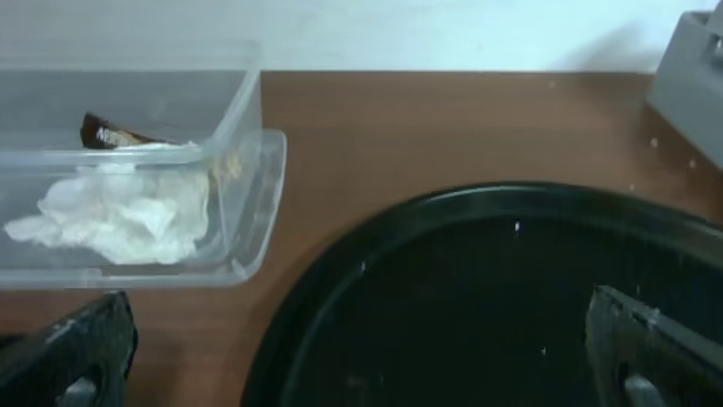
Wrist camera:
<question>How far is the black tray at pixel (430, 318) laterally from where the fingertips are?</question>
<answer>Best guess: 4.1 cm to the right.</answer>
<question>How far is the black tray in front of your fingers, counting only the gripper's forward direction?</question>
<answer>Looks like 14.0 cm.</answer>
